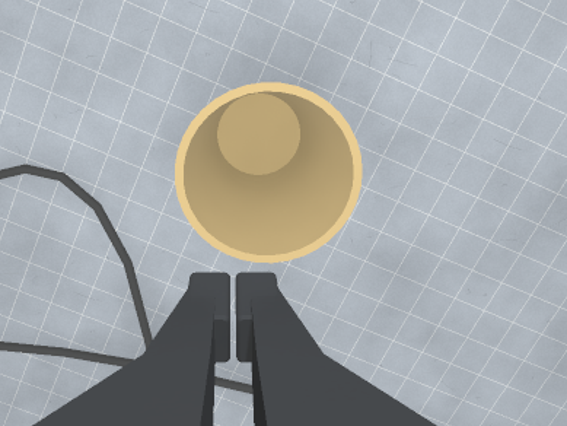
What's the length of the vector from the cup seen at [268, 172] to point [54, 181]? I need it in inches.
~4.2 inches
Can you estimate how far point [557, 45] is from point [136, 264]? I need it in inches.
~9.0 inches
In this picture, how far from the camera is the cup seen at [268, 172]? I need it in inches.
~10.3 inches
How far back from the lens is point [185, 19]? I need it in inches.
~9.3 inches
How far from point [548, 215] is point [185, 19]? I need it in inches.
~8.0 inches
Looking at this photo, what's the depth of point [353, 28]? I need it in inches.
~9.6 inches
